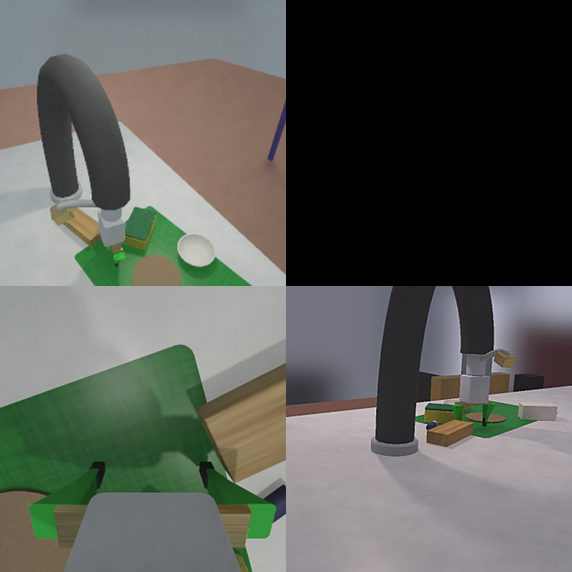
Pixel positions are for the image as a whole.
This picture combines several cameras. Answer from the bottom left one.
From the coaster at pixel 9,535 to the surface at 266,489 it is 196 millimeters.
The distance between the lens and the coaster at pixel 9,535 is 185 millimeters.
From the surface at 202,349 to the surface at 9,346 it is 116 millimeters.
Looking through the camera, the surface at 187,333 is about 143 millimeters away.
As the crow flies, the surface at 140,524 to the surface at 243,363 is 117 millimeters.
